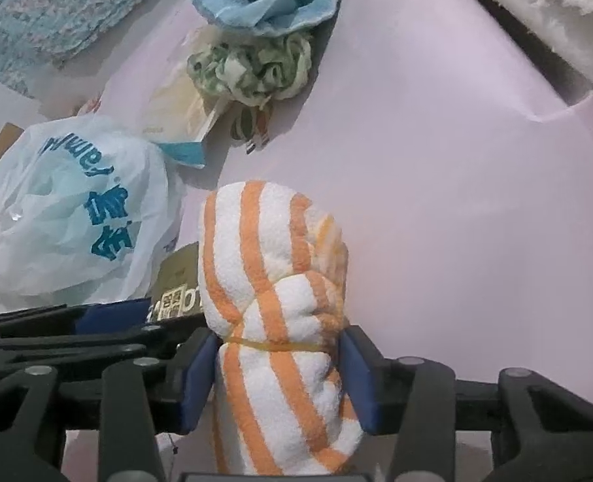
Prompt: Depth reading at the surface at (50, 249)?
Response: 27.4 centimeters

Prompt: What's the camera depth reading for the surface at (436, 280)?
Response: 15.8 centimeters

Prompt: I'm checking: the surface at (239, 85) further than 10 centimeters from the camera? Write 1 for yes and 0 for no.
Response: 1

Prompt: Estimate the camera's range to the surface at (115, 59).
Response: 182.9 centimeters

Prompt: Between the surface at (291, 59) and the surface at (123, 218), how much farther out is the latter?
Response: 4.3 centimeters

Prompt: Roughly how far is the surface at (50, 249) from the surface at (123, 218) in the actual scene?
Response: 5.2 centimeters

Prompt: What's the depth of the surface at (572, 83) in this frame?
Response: 16.3 centimeters

